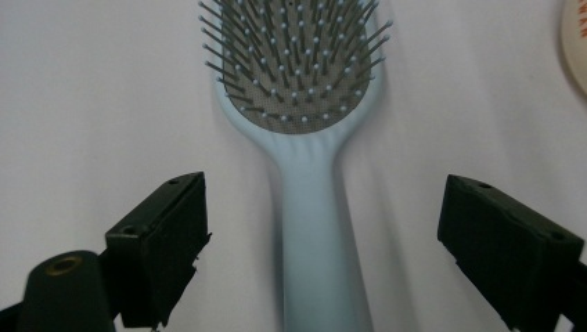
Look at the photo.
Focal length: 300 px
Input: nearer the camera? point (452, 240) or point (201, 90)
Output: Point (452, 240).
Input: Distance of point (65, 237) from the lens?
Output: 139 mm.
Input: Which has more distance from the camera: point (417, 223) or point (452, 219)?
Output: Point (417, 223).
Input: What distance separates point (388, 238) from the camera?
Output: 130 mm.
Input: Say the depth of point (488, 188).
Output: 79 mm.
